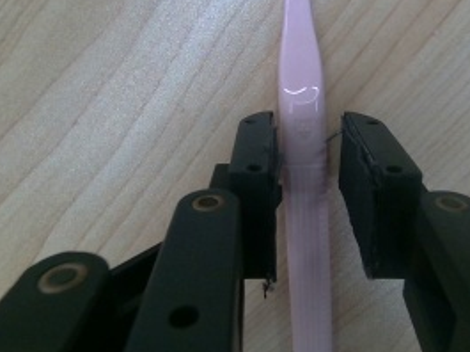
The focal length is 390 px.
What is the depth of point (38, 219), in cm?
11.8
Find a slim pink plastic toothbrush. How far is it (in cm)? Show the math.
Position in the image: (302, 98)
Edge pixels: (283, 151), (325, 150)
Apparent span = sqrt((325 - 283)**2 + (151 - 150)**2) = 42 px
Physical span ~ 1.1 cm
Depth = focal length * physical span / apparent span = 390 * 1.1 / 42 = 10.2 cm
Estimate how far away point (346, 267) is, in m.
0.123
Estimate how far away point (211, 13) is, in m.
0.105
